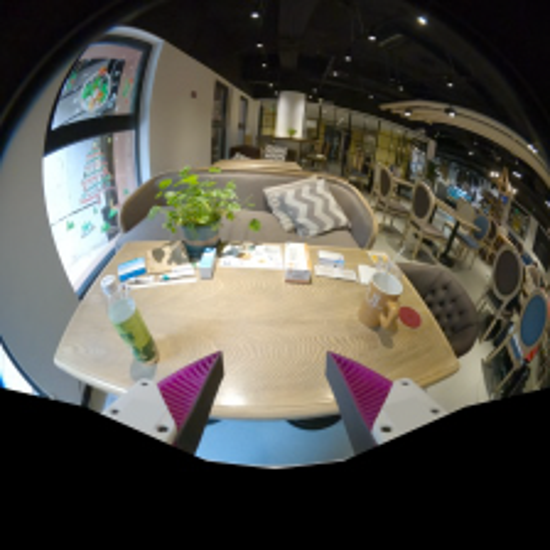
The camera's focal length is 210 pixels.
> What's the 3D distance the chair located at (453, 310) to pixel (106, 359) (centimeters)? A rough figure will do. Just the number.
137
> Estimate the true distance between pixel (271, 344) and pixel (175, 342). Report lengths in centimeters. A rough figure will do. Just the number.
22
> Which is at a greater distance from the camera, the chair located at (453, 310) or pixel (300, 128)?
pixel (300, 128)
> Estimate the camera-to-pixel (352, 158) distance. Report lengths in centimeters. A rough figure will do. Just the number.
538
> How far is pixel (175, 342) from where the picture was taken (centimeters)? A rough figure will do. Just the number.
44
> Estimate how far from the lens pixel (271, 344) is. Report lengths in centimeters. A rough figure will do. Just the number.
47
